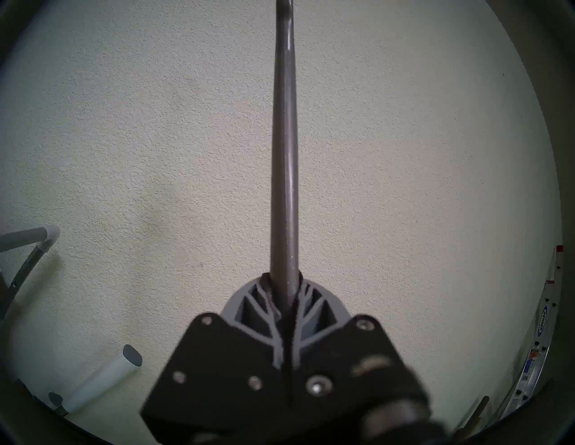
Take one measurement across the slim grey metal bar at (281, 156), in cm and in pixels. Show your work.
Actual size ≈ 1.4 cm
Edge pixels: (271, 156), (297, 156)
Size in pixels = 297 − 271 = 26 px
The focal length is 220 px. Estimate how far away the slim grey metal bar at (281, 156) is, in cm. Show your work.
Distance from the camera = focal length × actual size / size in pixels = 220 × 1.4 / 26 = 11.8 cm
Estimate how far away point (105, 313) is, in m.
0.237
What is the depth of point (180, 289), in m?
0.270
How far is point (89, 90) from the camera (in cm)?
22.3
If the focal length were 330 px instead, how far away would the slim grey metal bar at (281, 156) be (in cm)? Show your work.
Distance from the camera = focal length × actual size / size in pixels = 330 × 1.4 / 26 = 17.8 cm
